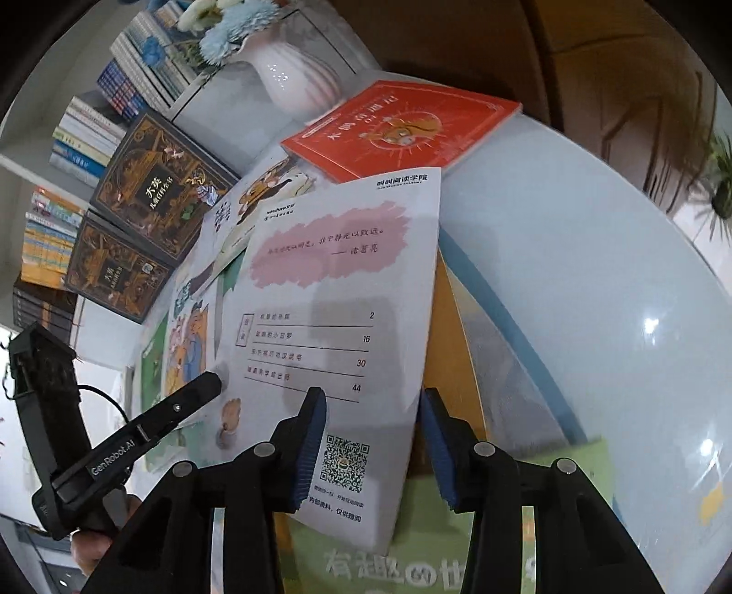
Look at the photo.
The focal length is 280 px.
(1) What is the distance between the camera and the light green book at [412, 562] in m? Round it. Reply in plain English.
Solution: It's 0.10 meters away.
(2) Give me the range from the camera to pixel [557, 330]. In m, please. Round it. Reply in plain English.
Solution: About 0.11 meters from the camera.
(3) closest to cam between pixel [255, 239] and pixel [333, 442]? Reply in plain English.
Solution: I'd say pixel [333, 442].
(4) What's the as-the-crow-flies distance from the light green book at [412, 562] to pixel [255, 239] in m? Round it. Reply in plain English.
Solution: About 0.26 meters.
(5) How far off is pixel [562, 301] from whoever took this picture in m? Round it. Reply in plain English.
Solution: Close to 0.12 meters.
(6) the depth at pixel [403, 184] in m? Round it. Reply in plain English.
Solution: Depth: 0.17 meters.
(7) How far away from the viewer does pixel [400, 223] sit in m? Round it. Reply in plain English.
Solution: I'd say 0.16 meters.
